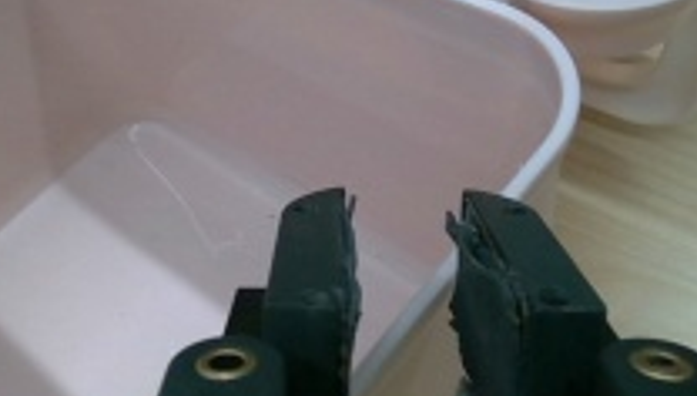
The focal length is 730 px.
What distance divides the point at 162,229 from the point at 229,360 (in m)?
0.220

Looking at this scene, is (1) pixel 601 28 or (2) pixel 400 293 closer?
(1) pixel 601 28

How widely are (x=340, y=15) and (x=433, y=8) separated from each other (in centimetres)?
3.4

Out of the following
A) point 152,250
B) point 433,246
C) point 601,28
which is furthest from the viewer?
point 152,250

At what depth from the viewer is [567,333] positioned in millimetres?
75

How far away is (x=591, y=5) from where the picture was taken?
0.146 m

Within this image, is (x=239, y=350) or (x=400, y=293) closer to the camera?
(x=239, y=350)

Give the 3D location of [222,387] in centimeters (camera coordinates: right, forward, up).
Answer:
(-1.2, 6.7, -1.8)

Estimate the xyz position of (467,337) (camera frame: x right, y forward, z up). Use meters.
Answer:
(0.015, 0.091, -0.017)

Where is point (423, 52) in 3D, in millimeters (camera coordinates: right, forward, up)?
(17, 167, 33)

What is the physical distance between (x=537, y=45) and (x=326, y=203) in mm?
60

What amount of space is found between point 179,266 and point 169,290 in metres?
0.010

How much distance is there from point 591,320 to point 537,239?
0.017m

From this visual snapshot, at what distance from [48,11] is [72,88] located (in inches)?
1.38

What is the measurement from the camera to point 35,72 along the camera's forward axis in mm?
276

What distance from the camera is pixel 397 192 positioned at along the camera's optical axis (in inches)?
8.87

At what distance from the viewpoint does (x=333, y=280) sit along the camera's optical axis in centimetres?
8.1

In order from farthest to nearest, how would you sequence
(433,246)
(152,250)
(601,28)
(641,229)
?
(152,250)
(641,229)
(433,246)
(601,28)

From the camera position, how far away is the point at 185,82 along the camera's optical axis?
277 millimetres

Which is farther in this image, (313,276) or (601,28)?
(601,28)

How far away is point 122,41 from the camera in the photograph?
279 mm

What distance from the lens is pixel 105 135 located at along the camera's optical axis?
1.031ft

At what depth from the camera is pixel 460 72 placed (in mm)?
163
